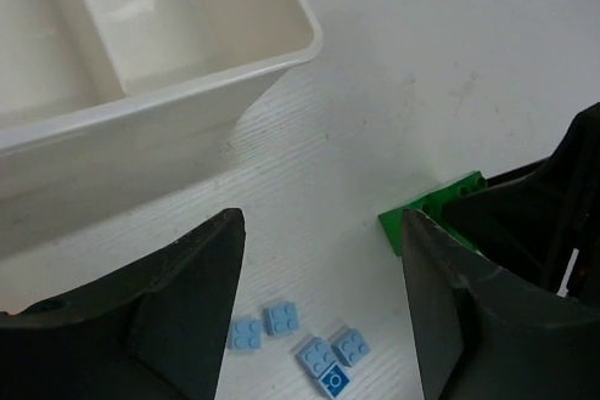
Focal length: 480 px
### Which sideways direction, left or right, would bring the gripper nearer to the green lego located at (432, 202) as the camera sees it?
Right

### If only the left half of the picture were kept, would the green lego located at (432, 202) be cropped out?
Yes

